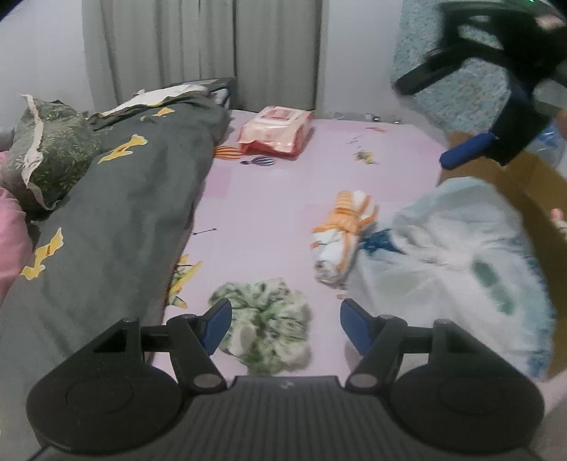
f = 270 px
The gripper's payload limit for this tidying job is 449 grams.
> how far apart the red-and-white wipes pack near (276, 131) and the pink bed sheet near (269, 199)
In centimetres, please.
about 16.6cm
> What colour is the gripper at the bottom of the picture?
Black
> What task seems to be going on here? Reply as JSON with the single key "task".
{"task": "tidying up items left on a bed"}
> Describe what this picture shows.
A black gripper is held over a bed with crumpled items, a packet and a plastic bag lying on it, next to an open cardboard box.
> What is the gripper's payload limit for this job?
The payload limit is 449 grams.
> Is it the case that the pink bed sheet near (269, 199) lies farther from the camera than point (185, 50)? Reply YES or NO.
NO
